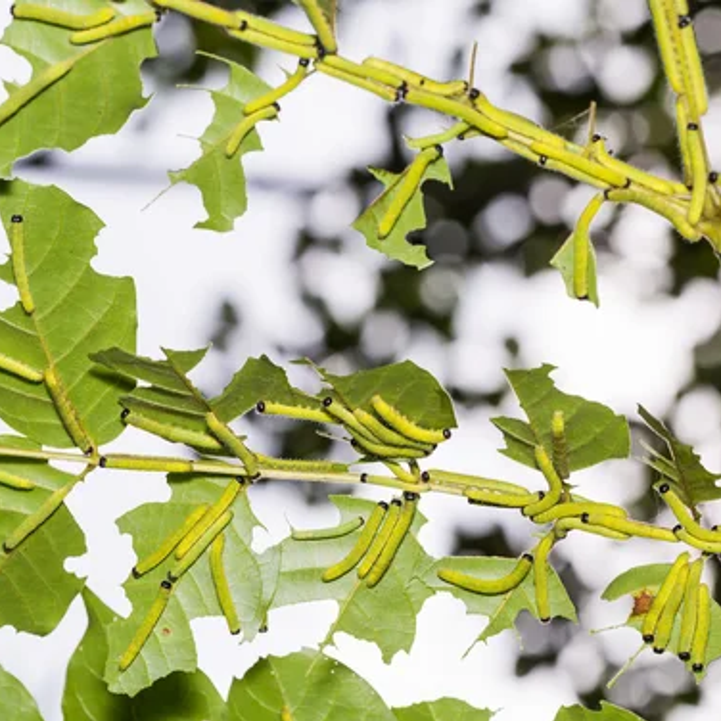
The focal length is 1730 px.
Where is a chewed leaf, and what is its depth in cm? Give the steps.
Pixel: (213, 152)
Opposite edges: (209, 229), (240, 66)
Size in pixels = √((240 − 209)² + (229 − 66)²) = 166 px
Real size ≈ 4.2 cm
Depth = focal length × real size / size in pixels = 1730 × 4.2 / 166 = 43.8 cm
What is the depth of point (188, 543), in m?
0.42
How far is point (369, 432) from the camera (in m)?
0.41
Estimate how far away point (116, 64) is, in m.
0.42
